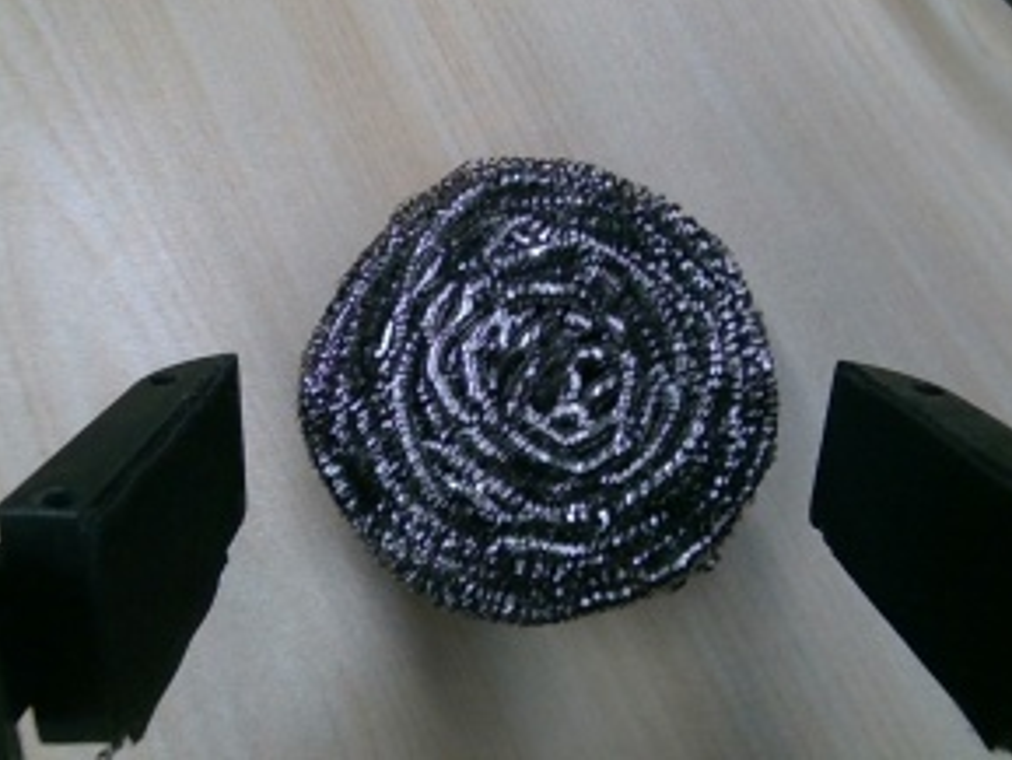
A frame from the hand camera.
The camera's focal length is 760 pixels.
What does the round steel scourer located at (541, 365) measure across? It's about 2.2 inches across.
